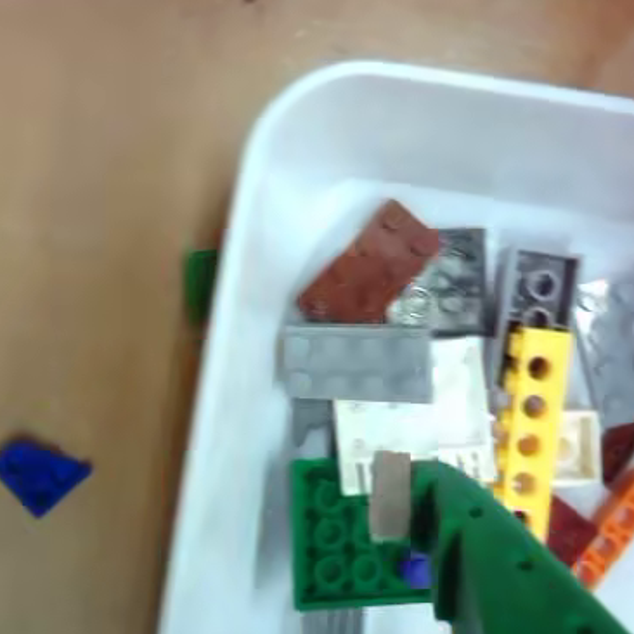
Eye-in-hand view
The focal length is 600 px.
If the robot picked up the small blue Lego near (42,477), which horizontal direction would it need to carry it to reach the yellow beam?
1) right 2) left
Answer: 1) right
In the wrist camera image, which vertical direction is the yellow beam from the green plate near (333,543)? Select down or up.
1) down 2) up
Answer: 2) up
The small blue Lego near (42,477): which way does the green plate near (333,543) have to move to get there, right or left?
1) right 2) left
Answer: 2) left
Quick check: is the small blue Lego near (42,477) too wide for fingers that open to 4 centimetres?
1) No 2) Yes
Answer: 1) No
